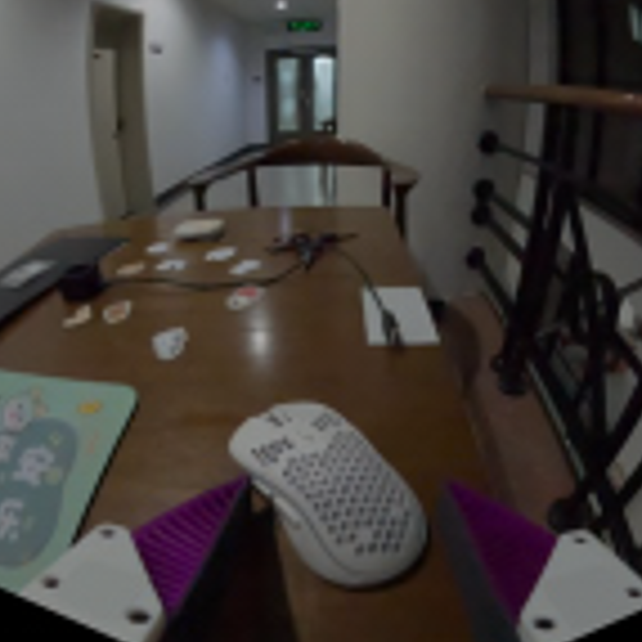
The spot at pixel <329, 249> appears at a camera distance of 506 mm.
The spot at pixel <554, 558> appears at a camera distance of 79 mm.
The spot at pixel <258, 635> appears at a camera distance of 132 mm.
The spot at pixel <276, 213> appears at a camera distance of 661 mm.
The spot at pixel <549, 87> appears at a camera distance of 726 mm.
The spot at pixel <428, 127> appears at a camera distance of 1303 mm.
